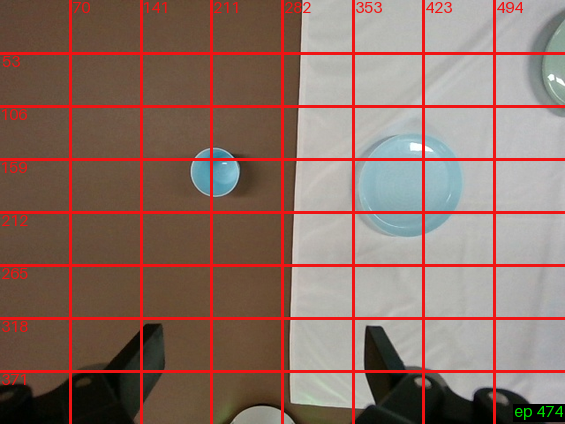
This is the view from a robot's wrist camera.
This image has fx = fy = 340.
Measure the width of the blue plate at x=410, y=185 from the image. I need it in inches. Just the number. 7
